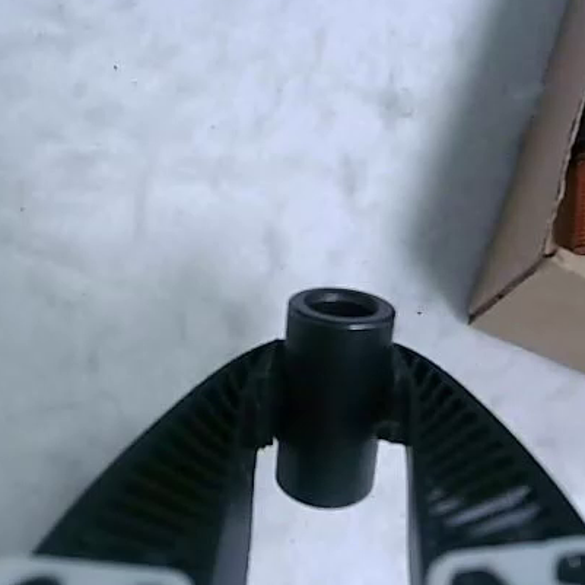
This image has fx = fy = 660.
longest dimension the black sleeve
around 1.7 inches
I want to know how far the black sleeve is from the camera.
The camera is 4.7 inches from the black sleeve.
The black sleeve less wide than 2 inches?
yes
